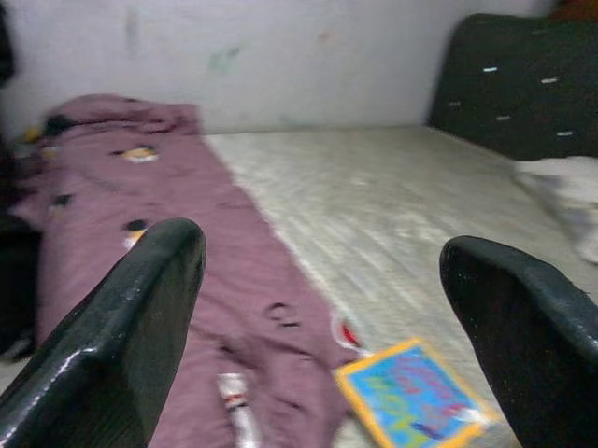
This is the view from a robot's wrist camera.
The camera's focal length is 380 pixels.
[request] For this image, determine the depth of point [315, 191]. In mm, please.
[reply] 1128 mm.
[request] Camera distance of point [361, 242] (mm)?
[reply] 900 mm.
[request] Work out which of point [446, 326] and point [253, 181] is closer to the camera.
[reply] Point [446, 326].
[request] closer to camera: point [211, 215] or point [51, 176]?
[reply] Point [211, 215].
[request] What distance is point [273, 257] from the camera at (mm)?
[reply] 760 mm.
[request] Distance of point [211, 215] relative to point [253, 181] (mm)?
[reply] 286 mm.
